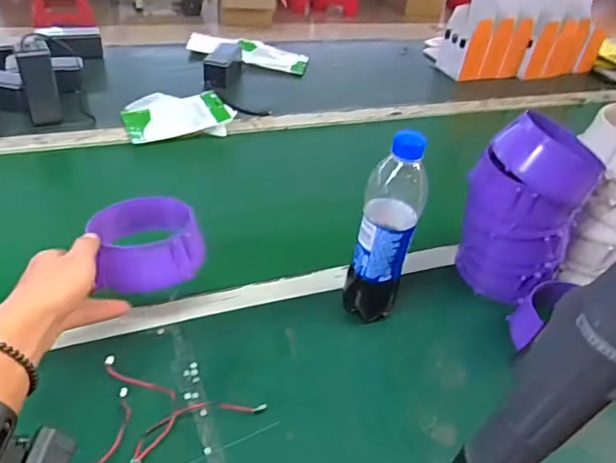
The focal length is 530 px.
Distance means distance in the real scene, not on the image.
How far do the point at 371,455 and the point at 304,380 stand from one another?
0.328ft

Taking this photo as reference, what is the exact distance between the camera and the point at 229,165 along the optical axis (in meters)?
1.05

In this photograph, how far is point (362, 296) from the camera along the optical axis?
62.4cm

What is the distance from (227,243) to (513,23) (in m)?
0.80

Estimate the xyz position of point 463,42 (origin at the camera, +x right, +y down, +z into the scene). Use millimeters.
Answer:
(358, -435, 1218)

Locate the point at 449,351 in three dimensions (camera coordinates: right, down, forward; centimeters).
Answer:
(16.9, 14.3, 62.7)

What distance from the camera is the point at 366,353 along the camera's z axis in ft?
1.98

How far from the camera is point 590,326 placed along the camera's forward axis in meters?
0.21

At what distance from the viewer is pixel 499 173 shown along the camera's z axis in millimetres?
585

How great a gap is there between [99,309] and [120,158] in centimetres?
44.1

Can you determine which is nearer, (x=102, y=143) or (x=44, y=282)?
(x=44, y=282)

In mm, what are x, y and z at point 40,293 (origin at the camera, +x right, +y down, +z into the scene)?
(-212, 49, 419)

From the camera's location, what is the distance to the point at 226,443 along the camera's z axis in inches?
19.62

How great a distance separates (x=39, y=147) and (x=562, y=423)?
2.801 feet

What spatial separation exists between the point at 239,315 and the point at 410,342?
20.7 centimetres

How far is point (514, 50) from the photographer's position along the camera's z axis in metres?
1.27

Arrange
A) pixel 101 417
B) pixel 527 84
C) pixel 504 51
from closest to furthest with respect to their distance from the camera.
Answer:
pixel 101 417 < pixel 504 51 < pixel 527 84

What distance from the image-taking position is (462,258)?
710 mm

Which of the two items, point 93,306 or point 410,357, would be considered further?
point 410,357

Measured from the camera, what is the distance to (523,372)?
0.25 metres

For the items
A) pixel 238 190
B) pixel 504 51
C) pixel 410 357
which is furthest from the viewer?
pixel 504 51

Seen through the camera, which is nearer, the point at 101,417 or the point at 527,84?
the point at 101,417

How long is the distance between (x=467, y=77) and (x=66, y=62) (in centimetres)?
89.9
